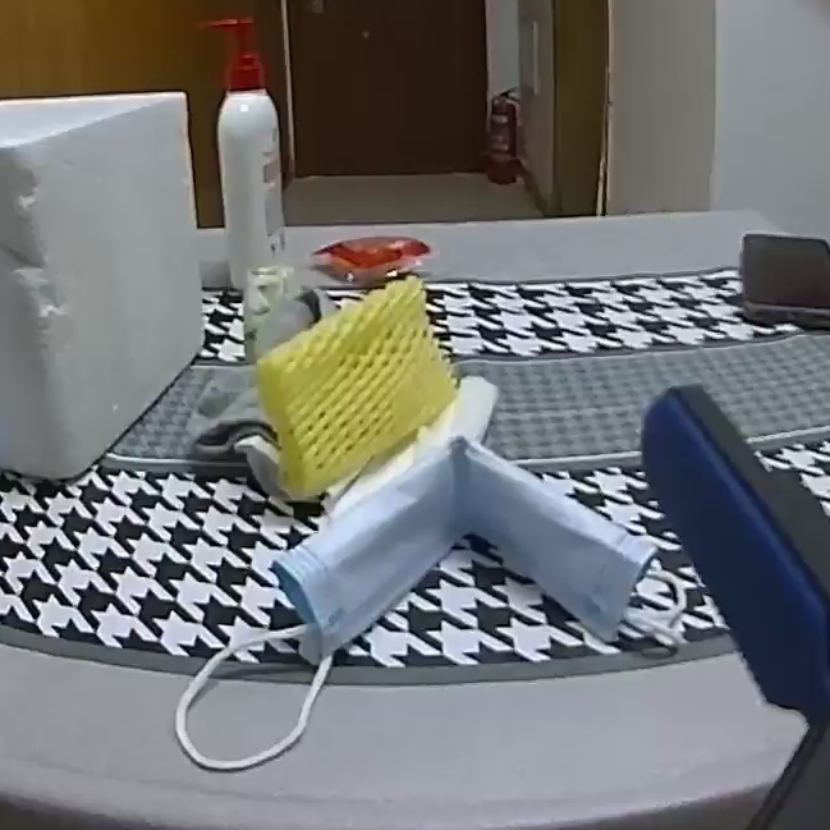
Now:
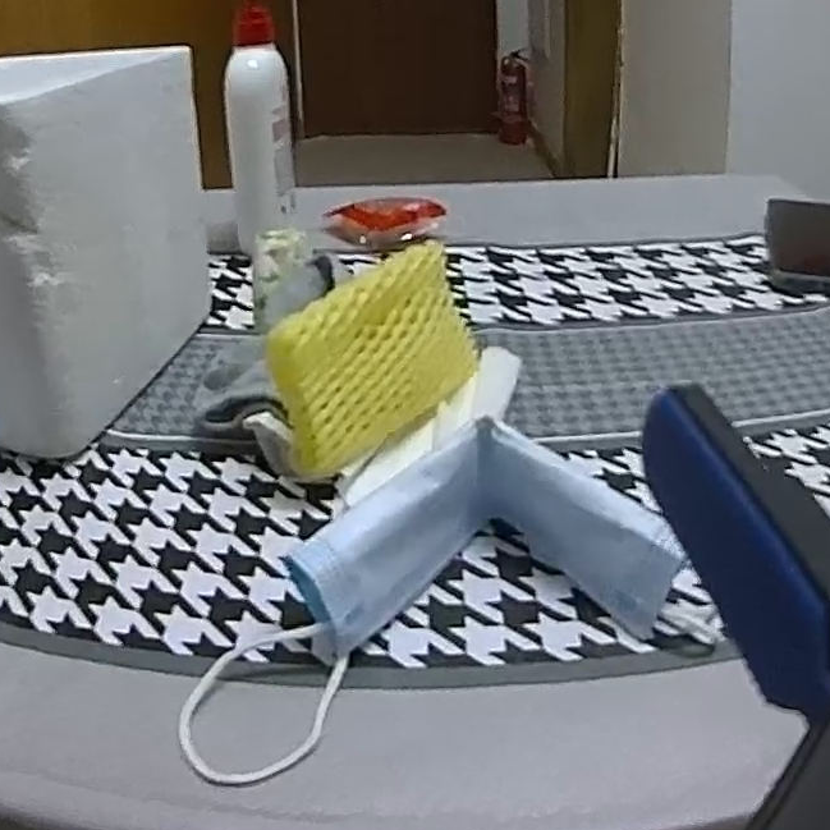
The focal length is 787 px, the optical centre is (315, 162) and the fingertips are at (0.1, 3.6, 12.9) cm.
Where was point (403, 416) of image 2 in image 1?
[385, 439]
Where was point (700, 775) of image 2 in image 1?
[660, 765]
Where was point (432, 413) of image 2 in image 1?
[413, 437]
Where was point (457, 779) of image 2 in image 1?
[433, 766]
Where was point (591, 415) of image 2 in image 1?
[564, 438]
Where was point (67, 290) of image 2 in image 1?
[68, 320]
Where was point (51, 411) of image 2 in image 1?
[52, 432]
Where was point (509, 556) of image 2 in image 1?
[483, 567]
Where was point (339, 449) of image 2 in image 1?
[325, 469]
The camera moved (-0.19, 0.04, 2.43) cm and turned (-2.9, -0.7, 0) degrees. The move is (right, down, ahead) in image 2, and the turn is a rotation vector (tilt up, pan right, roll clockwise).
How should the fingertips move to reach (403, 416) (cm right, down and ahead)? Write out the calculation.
In image 1: (385, 439)
Lens distortion: too large to triangulate
Depth by eye ≈ 32.1 cm
Right of the camera ≈ 3.7 cm
Down from the camera ≈ 10.8 cm
Offset = (right, down, depth) − fingertips = (3.7, 10.8, 32.1) − (0.1, 3.6, 12.9) = (3.6, 7.2, 19.2) cm
Would the fingertips close on that exact spot? no
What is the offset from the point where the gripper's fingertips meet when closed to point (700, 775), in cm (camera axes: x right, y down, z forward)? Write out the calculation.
In image 1: (660, 765)
Lens distortion: too large to triangulate
Depth by eye ≈ 14.6 cm
Right of the camera ≈ 10.6 cm
Down from the camera ≈ 16.8 cm
Offset = (right, down, depth) − fingertips = (10.6, 16.8, 14.6) − (0.1, 3.6, 12.9) = (10.5, 13.2, 1.7) cm
Would the fingertips close on that exact spot? no
